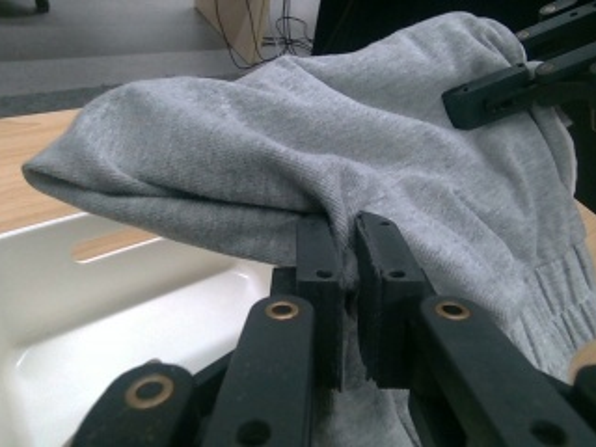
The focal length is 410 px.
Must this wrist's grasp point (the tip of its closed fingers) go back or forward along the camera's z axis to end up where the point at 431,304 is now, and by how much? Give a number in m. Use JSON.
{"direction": "back", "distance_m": 0.041}

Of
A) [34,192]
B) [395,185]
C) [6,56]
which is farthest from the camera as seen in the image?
[6,56]

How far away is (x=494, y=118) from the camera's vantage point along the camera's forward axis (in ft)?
0.654

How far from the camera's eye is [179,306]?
31.4 centimetres

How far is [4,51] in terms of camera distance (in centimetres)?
142.1

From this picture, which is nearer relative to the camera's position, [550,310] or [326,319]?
[326,319]

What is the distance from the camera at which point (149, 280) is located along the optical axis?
0.998ft

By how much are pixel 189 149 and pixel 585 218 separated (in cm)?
59.9

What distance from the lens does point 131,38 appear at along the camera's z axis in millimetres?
1676

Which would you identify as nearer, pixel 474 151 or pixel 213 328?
pixel 474 151

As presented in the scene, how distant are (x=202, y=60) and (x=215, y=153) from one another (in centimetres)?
176.9

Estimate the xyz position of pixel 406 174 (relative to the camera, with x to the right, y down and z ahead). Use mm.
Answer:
(45, -20, 166)

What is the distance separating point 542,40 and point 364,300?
194mm

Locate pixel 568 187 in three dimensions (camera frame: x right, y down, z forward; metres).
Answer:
(0.147, -0.020, 0.217)

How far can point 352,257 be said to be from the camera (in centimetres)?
10.4

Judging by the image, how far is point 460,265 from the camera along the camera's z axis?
131 millimetres

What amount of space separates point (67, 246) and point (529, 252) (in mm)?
255

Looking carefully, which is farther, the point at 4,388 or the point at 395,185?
the point at 4,388

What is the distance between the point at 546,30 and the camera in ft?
0.663

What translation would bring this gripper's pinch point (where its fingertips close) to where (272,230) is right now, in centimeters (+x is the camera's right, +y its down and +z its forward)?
(-1.8, -0.6, 0.4)

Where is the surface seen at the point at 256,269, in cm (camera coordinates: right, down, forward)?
(-3.6, 4.0, 35.2)

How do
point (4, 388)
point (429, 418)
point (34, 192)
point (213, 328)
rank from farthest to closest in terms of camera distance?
point (34, 192)
point (213, 328)
point (4, 388)
point (429, 418)

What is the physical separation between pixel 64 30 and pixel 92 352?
175.5 cm

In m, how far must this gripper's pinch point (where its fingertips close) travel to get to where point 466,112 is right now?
0.126

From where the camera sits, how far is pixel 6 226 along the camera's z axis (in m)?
0.322

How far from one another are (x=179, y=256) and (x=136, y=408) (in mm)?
261

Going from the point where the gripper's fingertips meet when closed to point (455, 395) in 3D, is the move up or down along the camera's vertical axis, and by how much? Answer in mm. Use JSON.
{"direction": "down", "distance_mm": 18}
